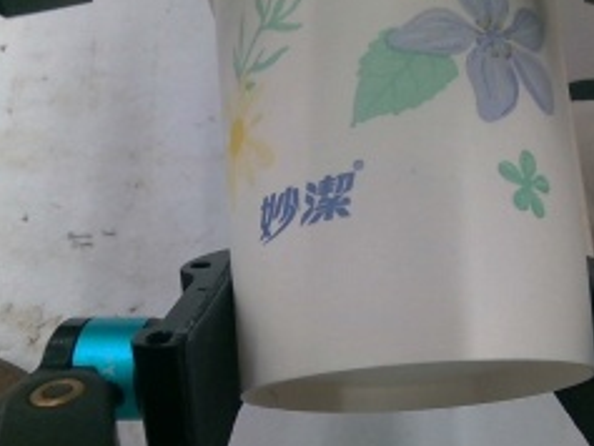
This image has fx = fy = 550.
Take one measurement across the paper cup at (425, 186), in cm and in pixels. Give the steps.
True size: about 4.6 cm
Edges: (232, 202), (577, 175)
Size in the image = sqrt((577 - 232)^2 + (202 - 175)^2) = 346 px
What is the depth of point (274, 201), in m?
0.07
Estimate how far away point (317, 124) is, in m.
0.07
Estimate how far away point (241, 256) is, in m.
0.07
